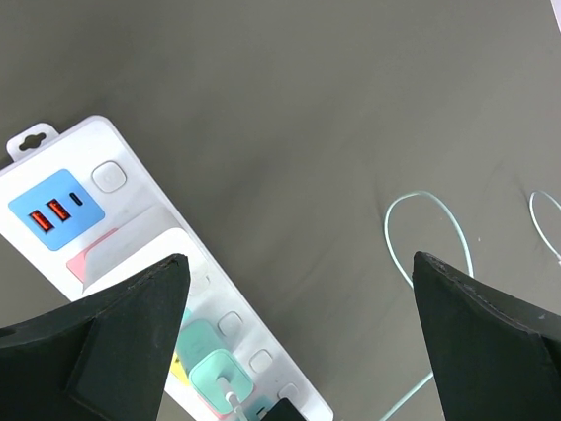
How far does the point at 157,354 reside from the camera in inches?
4.72

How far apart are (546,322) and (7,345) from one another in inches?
4.05

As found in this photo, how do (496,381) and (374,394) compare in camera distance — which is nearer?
(496,381)

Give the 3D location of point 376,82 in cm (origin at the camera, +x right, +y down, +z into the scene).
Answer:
(8.1, -10.9, 32.4)

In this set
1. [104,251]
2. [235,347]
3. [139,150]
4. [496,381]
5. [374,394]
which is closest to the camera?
[496,381]

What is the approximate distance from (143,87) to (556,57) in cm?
45.5

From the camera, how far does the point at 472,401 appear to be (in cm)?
9.5

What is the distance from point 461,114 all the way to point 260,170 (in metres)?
0.22

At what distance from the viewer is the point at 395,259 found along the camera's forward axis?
0.37 metres

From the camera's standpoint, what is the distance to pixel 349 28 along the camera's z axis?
30.4 centimetres

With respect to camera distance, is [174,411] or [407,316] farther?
[407,316]

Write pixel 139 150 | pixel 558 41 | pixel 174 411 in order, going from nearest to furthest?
pixel 139 150 < pixel 174 411 < pixel 558 41

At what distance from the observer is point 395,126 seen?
0.34 meters

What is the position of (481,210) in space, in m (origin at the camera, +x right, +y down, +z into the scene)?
(0.221, 0.001, 0.414)

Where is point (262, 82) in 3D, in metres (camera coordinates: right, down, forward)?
(-0.013, -0.093, 0.281)

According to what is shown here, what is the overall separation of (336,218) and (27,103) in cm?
22.9

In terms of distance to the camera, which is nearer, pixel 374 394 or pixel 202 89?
pixel 202 89

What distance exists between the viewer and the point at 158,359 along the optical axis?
121 millimetres

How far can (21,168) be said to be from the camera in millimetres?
200

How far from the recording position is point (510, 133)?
41.5 centimetres

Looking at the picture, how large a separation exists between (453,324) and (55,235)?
0.658ft

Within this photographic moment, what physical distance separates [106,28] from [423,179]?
0.944 ft

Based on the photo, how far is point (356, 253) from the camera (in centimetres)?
34.6
